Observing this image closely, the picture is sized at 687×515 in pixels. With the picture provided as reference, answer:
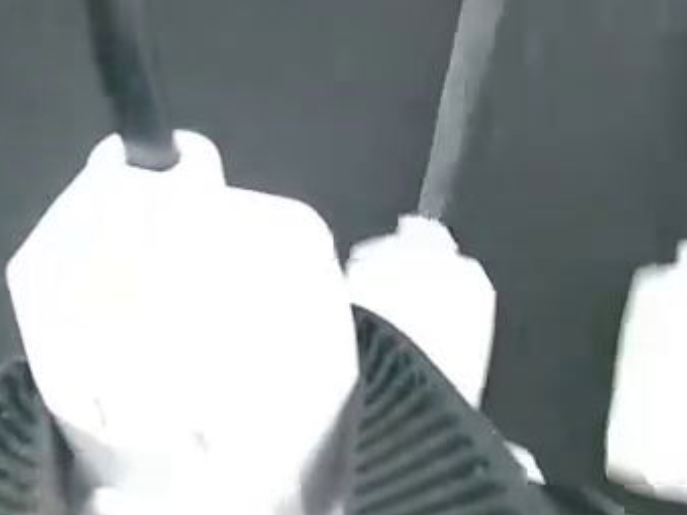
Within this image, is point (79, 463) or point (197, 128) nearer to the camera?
point (79, 463)

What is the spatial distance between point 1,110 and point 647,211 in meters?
0.163

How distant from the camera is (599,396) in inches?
9.39

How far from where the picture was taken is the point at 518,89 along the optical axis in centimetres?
23.9

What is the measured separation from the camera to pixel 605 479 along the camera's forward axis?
9.31 inches

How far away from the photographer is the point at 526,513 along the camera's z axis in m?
0.095

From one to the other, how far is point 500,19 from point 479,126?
29 mm

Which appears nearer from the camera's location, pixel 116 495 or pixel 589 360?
pixel 116 495

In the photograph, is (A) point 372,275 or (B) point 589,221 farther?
(B) point 589,221

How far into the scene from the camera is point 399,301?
19.7cm

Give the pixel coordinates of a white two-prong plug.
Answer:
(176, 328)

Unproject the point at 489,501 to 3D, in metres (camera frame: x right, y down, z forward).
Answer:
(0.014, 0.024, 0.096)

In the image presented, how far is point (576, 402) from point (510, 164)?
0.199ft

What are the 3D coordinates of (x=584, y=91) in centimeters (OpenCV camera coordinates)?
(6.1, -4.3, 24.5)

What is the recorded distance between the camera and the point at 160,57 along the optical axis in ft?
0.691

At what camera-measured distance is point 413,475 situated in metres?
0.099

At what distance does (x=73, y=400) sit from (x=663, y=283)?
0.166 m

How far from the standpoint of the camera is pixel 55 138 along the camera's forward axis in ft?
0.661
